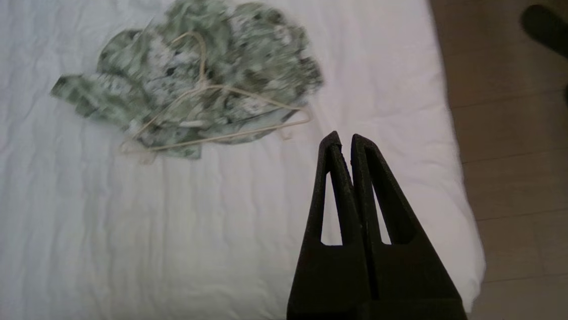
What length does the shirt seen at x=226, y=60 have, in inches? Just the number.
=> 19.9
Estimate the shirt seen at x=226, y=60's real width, not how big it looks in the image. (Unit: inches) Just the number.
=> 10.2
Report the depth value at the shirt seen at x=226, y=60. (Unit: inches) Just the number.
=> 24.6
